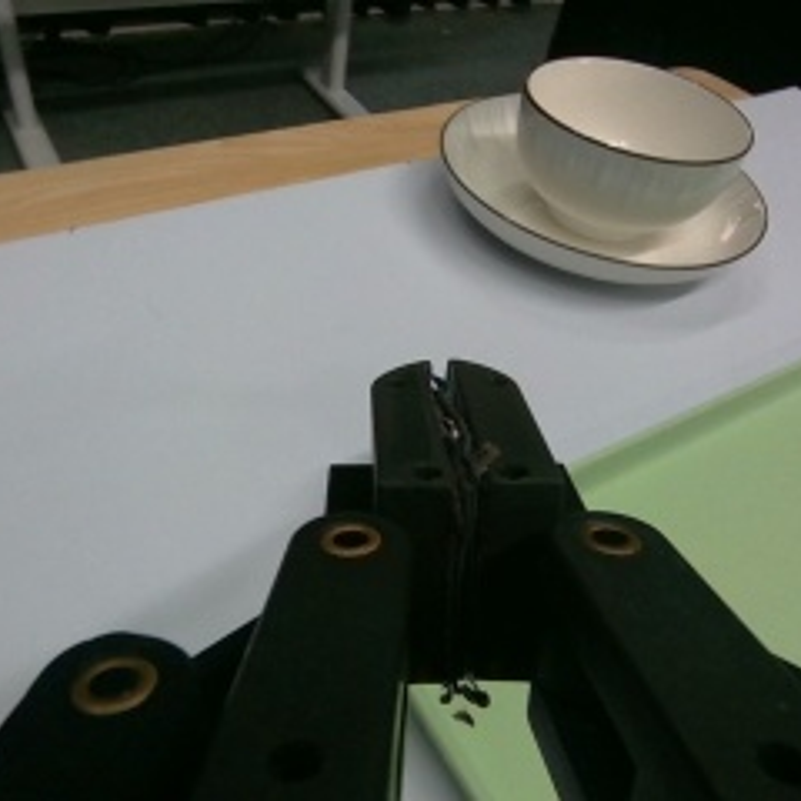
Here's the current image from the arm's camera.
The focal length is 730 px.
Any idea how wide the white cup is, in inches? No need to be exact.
4 inches
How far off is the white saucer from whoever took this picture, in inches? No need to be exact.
17 inches
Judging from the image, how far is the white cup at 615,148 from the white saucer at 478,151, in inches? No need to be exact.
5 inches
